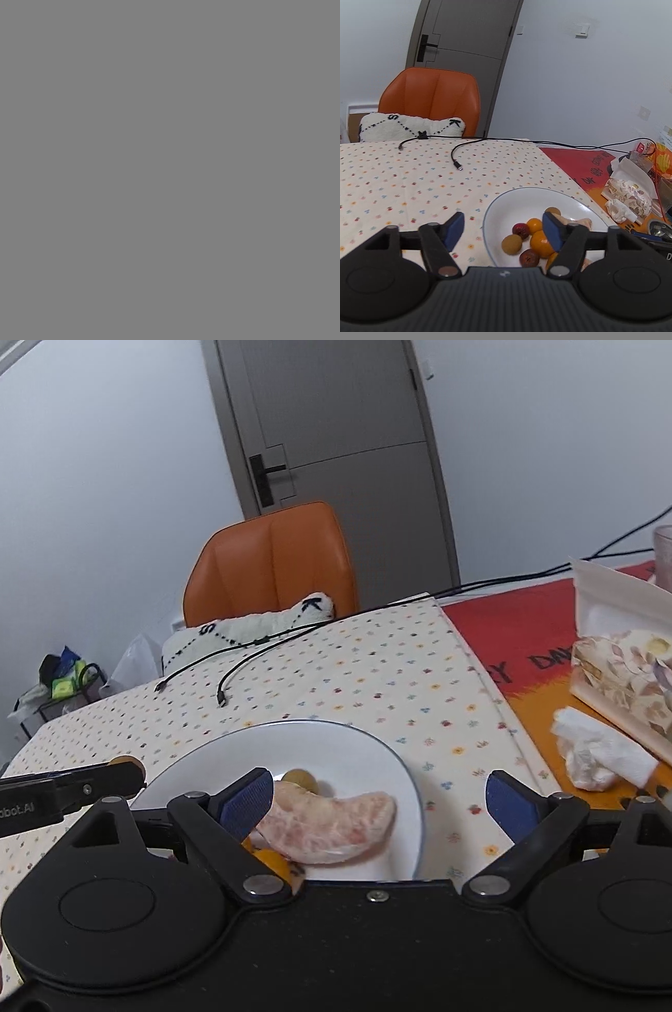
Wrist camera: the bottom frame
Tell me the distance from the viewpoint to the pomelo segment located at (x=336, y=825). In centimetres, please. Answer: 19.5
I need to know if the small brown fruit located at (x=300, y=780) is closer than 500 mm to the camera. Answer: Yes.
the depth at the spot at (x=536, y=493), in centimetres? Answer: 84.7
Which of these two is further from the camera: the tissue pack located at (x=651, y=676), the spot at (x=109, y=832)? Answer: tissue pack located at (x=651, y=676)
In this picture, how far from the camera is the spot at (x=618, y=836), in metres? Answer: 0.060
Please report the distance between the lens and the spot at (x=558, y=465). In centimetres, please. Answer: 71.0
